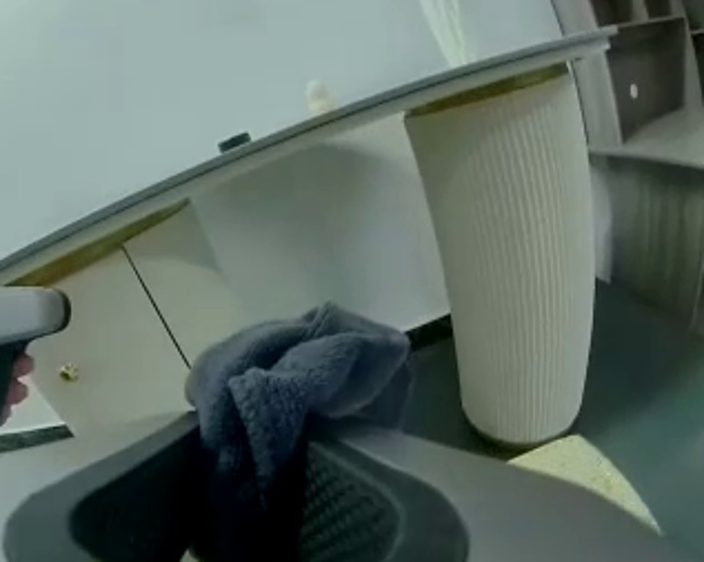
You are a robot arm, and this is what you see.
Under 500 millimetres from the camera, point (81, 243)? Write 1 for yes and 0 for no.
1
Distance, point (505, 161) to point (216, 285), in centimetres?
Around 47.3 centimetres, point to point.
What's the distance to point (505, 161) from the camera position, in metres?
Depth: 0.467 metres.
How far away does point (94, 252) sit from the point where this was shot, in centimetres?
About 32.0 centimetres from the camera.
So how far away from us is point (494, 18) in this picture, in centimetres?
About 81.8 centimetres.
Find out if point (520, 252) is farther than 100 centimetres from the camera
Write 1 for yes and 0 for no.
0
